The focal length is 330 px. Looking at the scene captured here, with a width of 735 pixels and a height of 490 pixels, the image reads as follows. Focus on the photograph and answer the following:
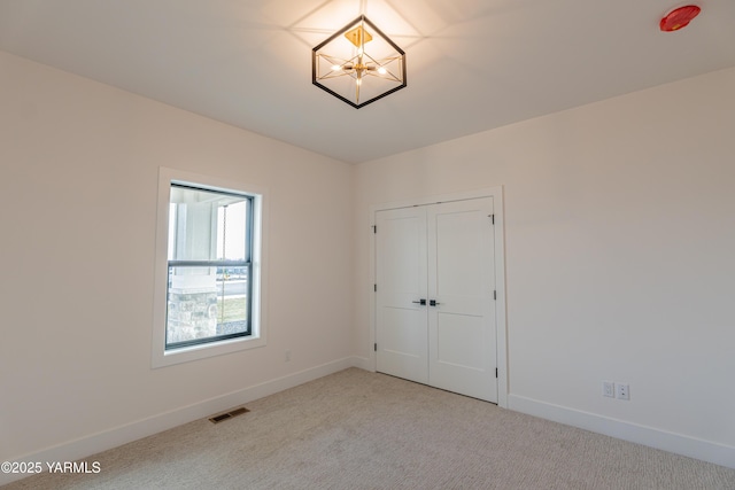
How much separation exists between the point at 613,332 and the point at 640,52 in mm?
2056

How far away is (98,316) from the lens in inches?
98.1

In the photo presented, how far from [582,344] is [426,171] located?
7.62ft

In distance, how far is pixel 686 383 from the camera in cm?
243

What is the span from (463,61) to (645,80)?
1.46m

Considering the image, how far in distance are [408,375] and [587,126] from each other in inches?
123

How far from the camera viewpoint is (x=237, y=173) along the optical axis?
11.1ft

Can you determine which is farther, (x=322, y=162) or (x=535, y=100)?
(x=322, y=162)

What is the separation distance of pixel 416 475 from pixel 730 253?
2650 mm

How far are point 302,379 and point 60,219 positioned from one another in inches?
106

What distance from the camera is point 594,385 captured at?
2.77 meters

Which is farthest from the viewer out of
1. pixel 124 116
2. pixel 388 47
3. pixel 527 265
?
pixel 527 265

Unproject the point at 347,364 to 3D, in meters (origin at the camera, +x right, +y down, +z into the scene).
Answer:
(-0.27, 1.58, 4.43)

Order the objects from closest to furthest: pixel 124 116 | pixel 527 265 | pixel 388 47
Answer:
pixel 388 47
pixel 124 116
pixel 527 265

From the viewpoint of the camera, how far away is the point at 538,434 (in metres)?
2.70

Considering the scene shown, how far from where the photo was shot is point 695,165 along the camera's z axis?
96.8 inches

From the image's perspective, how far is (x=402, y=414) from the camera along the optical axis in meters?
3.05

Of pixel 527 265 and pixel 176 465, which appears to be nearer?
pixel 176 465

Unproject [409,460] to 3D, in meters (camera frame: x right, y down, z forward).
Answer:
(0.29, 1.52, 2.34)

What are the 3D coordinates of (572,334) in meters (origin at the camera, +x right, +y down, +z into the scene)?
(1.78, 0.78, 2.90)

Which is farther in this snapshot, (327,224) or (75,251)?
(327,224)

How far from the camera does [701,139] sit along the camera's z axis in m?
2.45

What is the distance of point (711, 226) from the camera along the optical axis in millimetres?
2393
